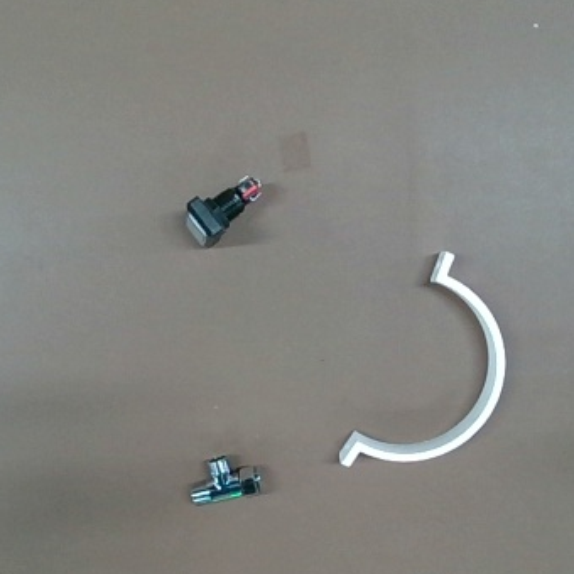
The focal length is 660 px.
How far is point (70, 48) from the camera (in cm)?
53.3
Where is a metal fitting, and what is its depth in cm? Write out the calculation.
Pixel: (225, 485)
Opposite edges: (219, 456), (229, 499)
Size in pixels = sqrt((229 - 219)**2 + (499 - 456)**2) = 44 px
True size ~ 3.8 cm
Depth = focal length * true size / size in pixels = 660 * 3.8 / 44 = 57.0 cm
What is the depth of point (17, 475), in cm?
57.8
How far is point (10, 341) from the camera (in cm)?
56.5
